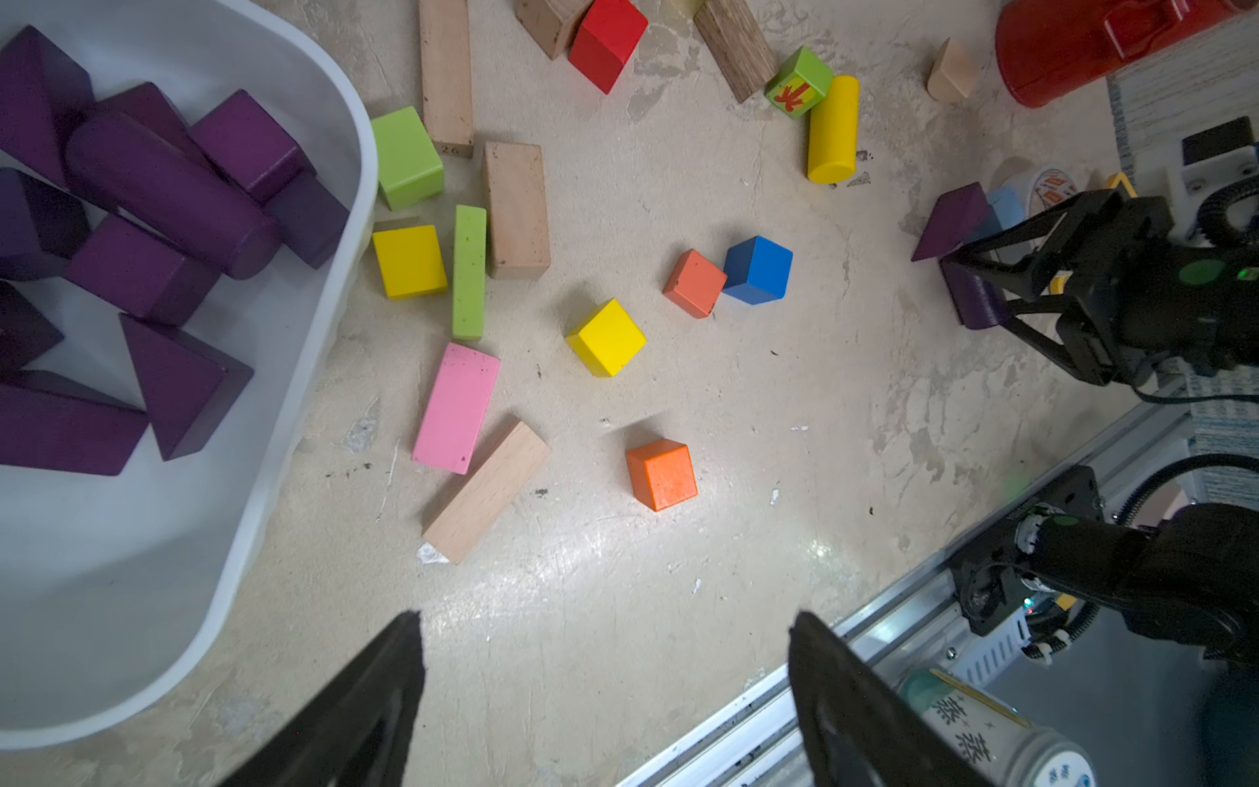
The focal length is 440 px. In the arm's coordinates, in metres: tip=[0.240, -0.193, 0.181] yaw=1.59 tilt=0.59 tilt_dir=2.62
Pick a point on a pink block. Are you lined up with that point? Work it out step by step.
Pink block: at (454, 408)
Going straight down, the gripper lands at: (517, 491)
Offset right in the picture ≈ -0.032 m
Offset up in the picture ≈ 0.043 m
Picture right, in the arm's axes = (cos(yaw), sin(yaw)) = (cos(1.59), sin(1.59)) = (-0.019, 1.000)
Picture up, in the arm's axes = (-sin(yaw), cos(yaw)) = (-1.000, -0.019)
Move = offset right × picture right + offset up × picture up = -0.032 × (-0.019, 1.000) + 0.043 × (-1.000, -0.019) = (-0.042, -0.033) m
Target = tip + move = (0.240, -0.193) + (-0.042, -0.033) = (0.198, -0.226) m
Length of the move = √((-0.042)² + (-0.033)²) = 0.053 m
Lined up (within 0.02 m)? 0.053 ≥ 0.02, so no
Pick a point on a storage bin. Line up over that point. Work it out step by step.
Storage bin: at (362, 172)
Going straight down, the gripper lands at: (517, 491)
Offset right in the picture ≈ -0.066 m
Offset up in the picture ≈ 0.128 m
Picture right, in the arm's axes = (cos(yaw), sin(yaw)) = (cos(1.59), sin(1.59)) = (-0.019, 1.000)
Picture up, in the arm's axes = (-sin(yaw), cos(yaw)) = (-1.000, -0.019)
Move = offset right × picture right + offset up × picture up = -0.066 × (-0.019, 1.000) + 0.128 × (-1.000, -0.019) = (-0.127, -0.068) m
Target = tip + move = (0.240, -0.193) + (-0.127, -0.068) = (0.113, -0.261) m
Length of the move = √((-0.127)² + (-0.068)²) = 0.144 m
Lined up before the move (within 0.02 m)? 0.144 ≥ 0.02, so no
